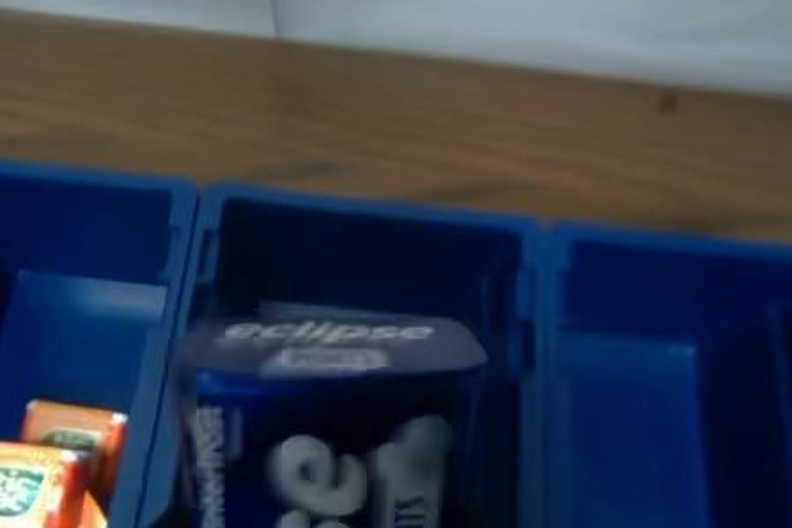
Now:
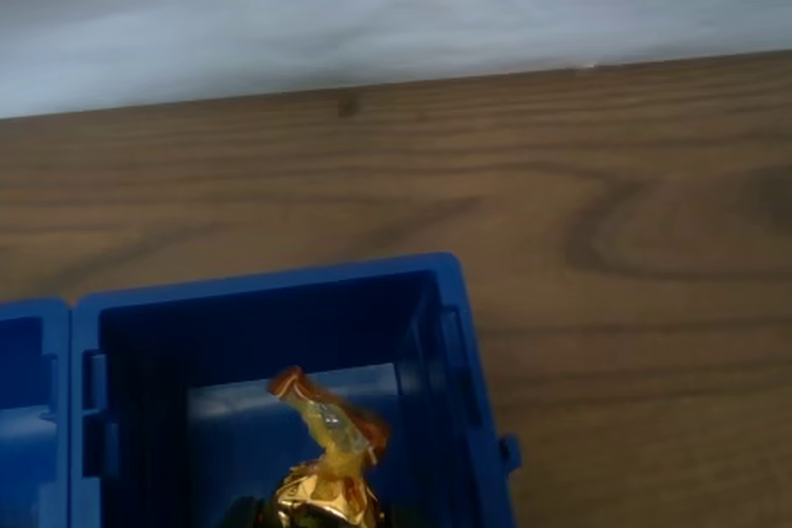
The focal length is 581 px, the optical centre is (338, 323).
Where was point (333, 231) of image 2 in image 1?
[642, 215]
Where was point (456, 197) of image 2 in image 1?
[756, 209]
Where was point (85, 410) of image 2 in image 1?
moved
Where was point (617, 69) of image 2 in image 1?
out of view
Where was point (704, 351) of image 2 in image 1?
out of view
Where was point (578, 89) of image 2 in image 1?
out of view
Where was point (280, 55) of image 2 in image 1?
[631, 41]
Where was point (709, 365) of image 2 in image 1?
out of view
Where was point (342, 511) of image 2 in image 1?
moved
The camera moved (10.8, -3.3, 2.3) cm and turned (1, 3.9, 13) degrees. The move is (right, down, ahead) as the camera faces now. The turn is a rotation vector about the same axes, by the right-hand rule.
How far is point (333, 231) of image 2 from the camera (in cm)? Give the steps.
In image 1: (642, 215)
Lens distortion: small
Corrected for the turn = (642, 215) rotated by (-1, -3.9, -13) degrees = (563, 170)
Shift in x = 563 - 333 = 230 px
Pixels from centre = 563 - 338 = 225 px
Depth = (focal length × move right - pixels from centre × move ahead) / shift = (581 × 10.8 - 225 × 2.3) / 230 = (6274.8 - 517.5) / 230 = 5757.3 / 230 = 25.0 cm
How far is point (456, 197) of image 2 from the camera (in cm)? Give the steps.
In image 1: (756, 209)
Lens distortion: small
Corrected for the turn = (756, 209) rotated by (-1, -3.9, -13) degrees = (664, 142)
Shift in x = 664 - 456 = 208 px
Pixels from centre = 664 - 338 = 326 px
Depth = (focal length × move right - pixels from centre × move ahead) / shift = (581 × 10.8 - 326 × 2.3) / 208 = (6274.8 - 749.8) / 208 = 5525 / 208 = 26.6 cm
